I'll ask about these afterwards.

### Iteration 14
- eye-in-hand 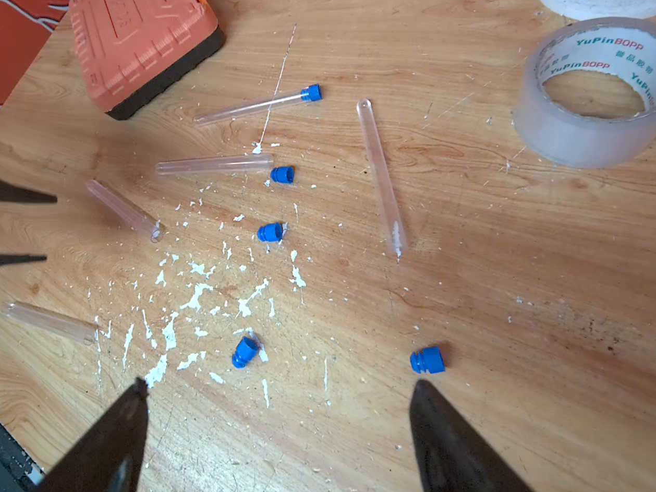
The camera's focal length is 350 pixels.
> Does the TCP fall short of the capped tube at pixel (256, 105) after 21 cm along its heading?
Yes.

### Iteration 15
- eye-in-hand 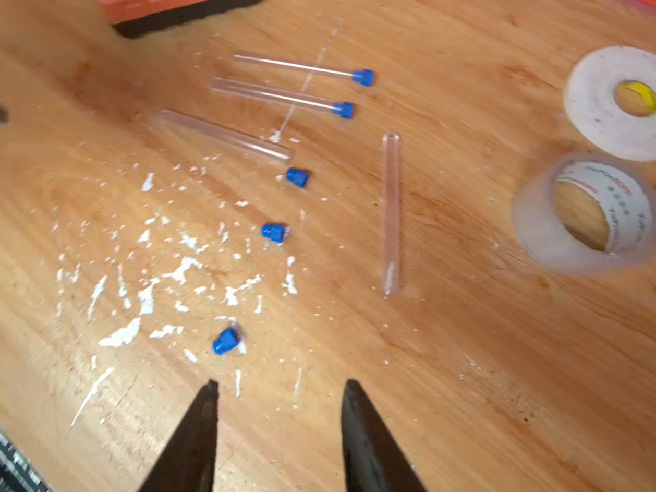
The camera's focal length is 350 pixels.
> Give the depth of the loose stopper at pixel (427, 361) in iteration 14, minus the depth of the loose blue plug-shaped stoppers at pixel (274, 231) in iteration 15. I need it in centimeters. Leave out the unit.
-8.8

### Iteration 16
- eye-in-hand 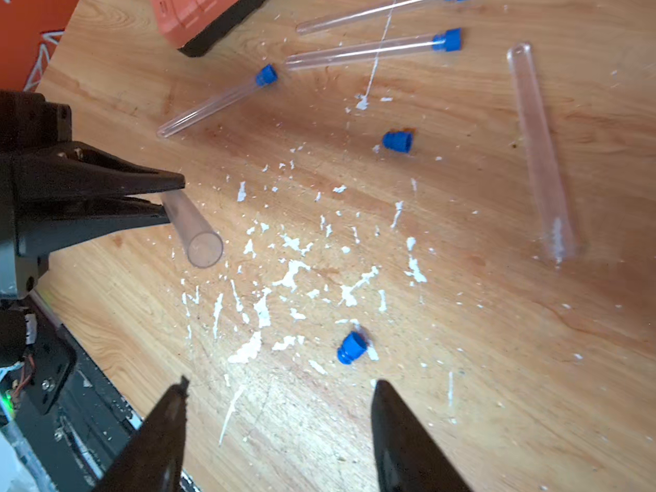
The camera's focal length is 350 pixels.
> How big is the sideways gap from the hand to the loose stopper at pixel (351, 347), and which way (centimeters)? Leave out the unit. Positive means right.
5.1
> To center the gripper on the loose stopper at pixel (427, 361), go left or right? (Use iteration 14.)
right
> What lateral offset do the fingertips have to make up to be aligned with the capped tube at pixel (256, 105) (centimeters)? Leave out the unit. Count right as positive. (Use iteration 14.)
-3.2
